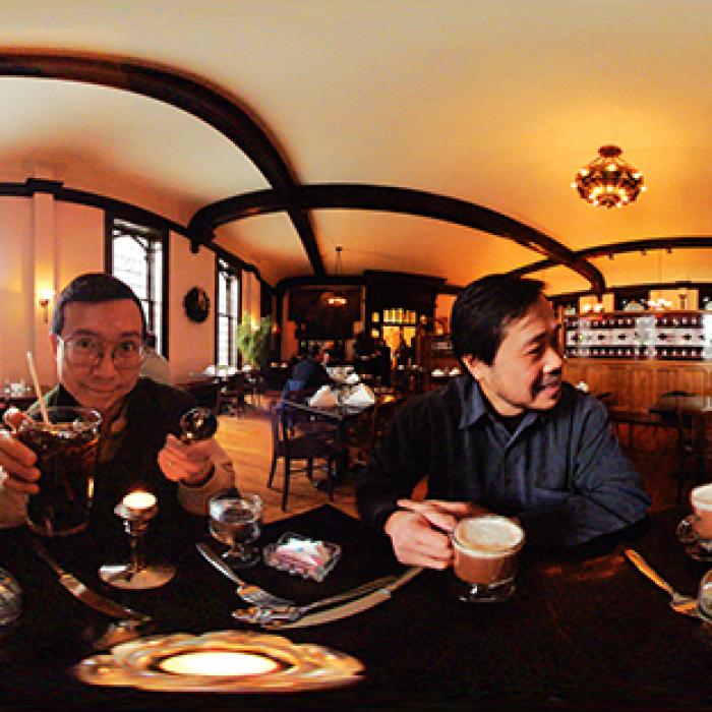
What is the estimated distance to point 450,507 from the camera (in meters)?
0.89

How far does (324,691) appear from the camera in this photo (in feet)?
1.54

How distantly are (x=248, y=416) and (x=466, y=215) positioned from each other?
4.98m

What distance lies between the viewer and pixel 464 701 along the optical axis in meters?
0.46

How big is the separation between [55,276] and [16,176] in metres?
1.14

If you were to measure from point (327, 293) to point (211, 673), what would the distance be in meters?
13.2

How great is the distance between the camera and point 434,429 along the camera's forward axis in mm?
1275

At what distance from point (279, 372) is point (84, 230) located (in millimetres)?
7875

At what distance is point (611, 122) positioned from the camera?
4.21 metres

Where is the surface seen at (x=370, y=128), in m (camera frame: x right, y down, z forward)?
(0.14, -2.18, 4.43)

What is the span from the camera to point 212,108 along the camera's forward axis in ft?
12.5

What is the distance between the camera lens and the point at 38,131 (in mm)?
4410

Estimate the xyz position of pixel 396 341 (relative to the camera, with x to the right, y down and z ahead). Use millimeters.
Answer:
(1210, -444, 13930)

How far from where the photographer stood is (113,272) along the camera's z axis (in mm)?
6348

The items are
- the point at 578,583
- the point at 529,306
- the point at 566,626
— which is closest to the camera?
the point at 566,626

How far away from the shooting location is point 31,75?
3.34m

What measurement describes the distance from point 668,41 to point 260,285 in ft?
34.8

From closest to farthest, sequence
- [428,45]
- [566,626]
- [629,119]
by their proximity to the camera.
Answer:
1. [566,626]
2. [428,45]
3. [629,119]

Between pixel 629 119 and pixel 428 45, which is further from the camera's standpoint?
pixel 629 119

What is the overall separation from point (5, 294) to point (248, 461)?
3.44 meters

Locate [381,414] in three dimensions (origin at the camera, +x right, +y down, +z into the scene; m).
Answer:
(0.23, 0.53, 4.18)

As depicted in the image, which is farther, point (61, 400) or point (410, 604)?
point (61, 400)

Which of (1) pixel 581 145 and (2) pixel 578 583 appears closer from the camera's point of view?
(2) pixel 578 583
